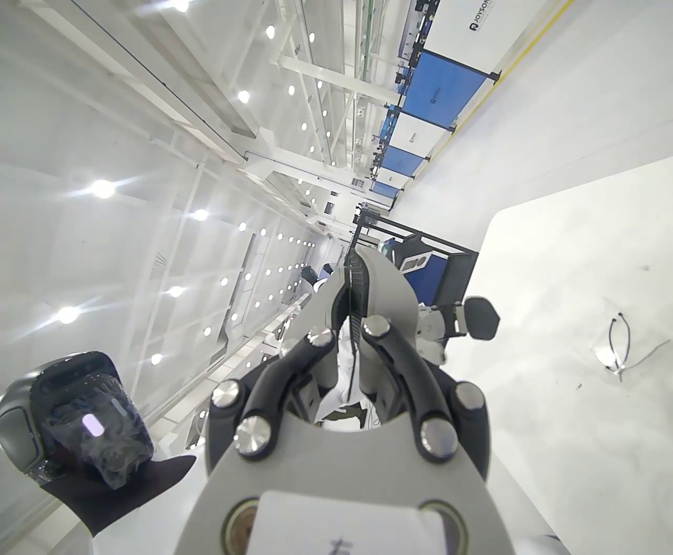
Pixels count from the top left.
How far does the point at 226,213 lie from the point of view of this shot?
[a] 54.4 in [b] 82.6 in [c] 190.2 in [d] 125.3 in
c
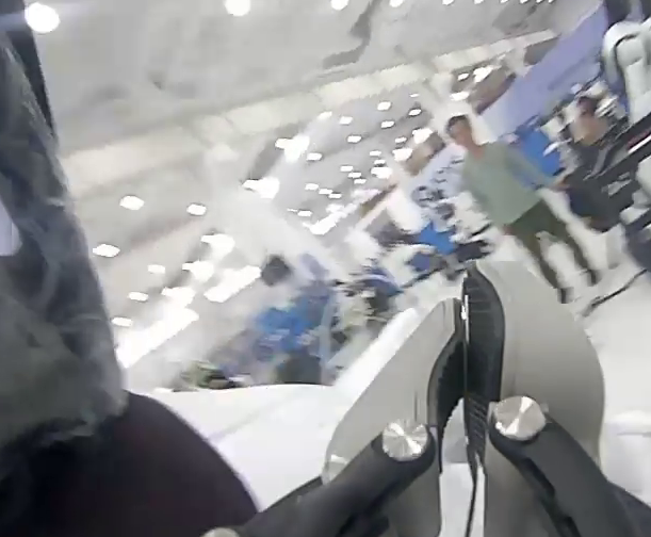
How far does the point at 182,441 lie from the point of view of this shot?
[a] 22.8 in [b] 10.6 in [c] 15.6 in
b
